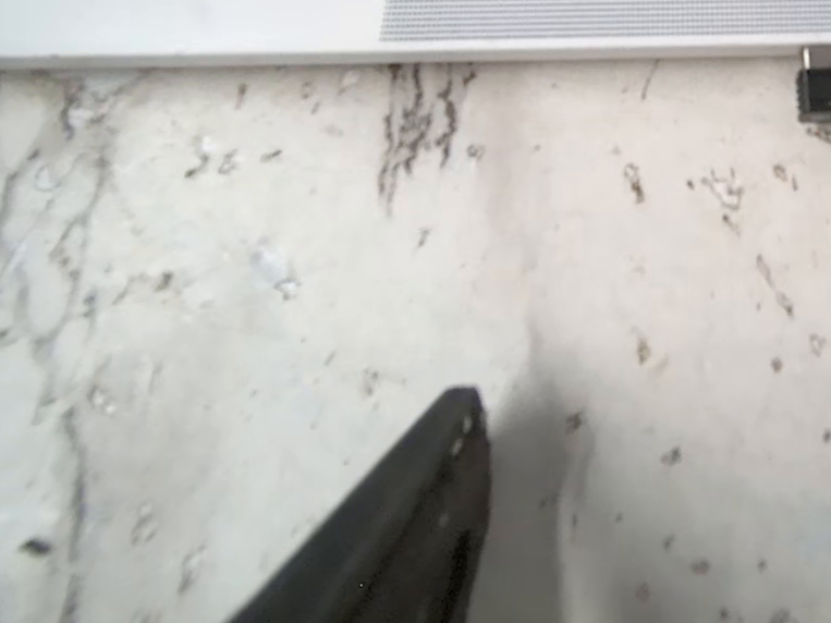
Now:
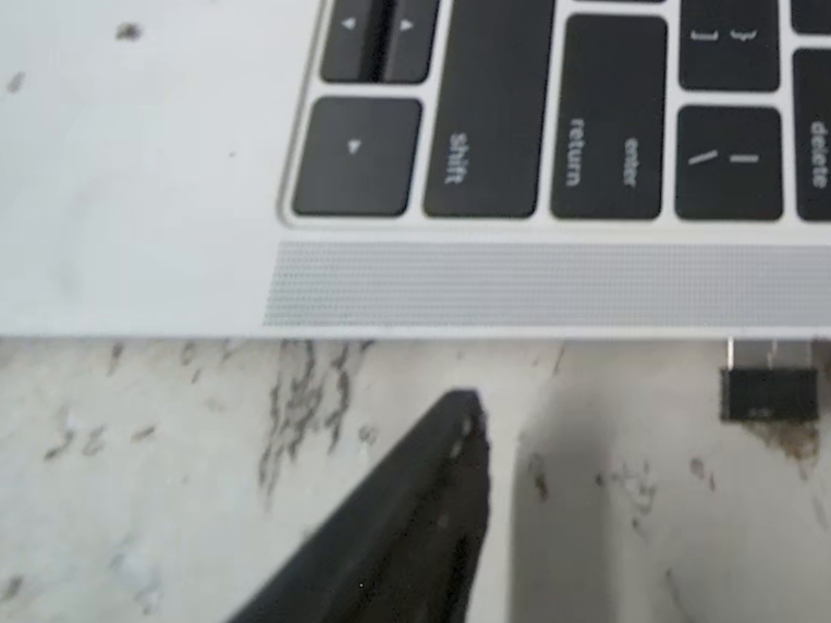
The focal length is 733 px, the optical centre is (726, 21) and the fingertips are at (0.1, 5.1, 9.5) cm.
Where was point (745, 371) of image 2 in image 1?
[821, 70]
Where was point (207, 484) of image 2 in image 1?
[332, 195]
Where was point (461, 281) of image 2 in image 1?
[556, 3]
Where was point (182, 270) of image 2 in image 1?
[302, 0]
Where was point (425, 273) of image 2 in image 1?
out of view
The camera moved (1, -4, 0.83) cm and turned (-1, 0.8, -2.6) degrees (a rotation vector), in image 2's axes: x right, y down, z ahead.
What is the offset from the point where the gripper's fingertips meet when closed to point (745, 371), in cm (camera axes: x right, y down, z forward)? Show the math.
Same point in image 1: (821, 70)
Lens distortion: small
Corrected for the turn = (821, 70) rotated by (1, -0.8, 2.6) degrees = (808, 61)
Disparity in y = 61 - 371 = -310 px
Pixels from centre = 61 - 21 = 40 px
Depth = (focal length × move down - pixels from centre × move ahead) / disparity = (733 × (-4) - 40 × 0.83) / (-310) = (-2932 - 33.2) / (-310) = -2965.2 / (-310) = 9.6 cm
Right of the camera ≈ 0.2 cm
Down from the camera ≈ 4.3 cm
From the fingertips = (right, down, depth) - fingertips = (0.2, 4.3, 9.6) - (0.1, 5.1, 9.5) = (0.1, -0.8, 0.1) cm
Would the fingertips close on that exact spot? yes
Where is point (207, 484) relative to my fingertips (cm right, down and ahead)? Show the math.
Same point in image 1: (332, 195)
Lens distortion: small
Corrected for the turn = (332, 195) rotated by (1, -0.8, 2.6) degrees = (313, 165)
Disparity in y = 165 - 484 = -319 px
Pixels from centre = 165 - 21 = 144 px
Depth = (focal length × move down - pixels from centre × move ahead) / disparity = (733 × (-4) - 144 × 0.83) / (-319) = (-2932 - 119.52) / (-319) = -3051.52 / (-319) = 9.6 cm
Right of the camera ≈ -6.8 cm
Down from the camera ≈ 5.6 cm
From the fingertips = (right, down, depth) - fingertips = (-6.8, 5.6, 9.6) - (0.1, 5.1, 9.5) = (-6.9, 0.5, 0.1) cm
Would the fingertips close on that exact spot? no
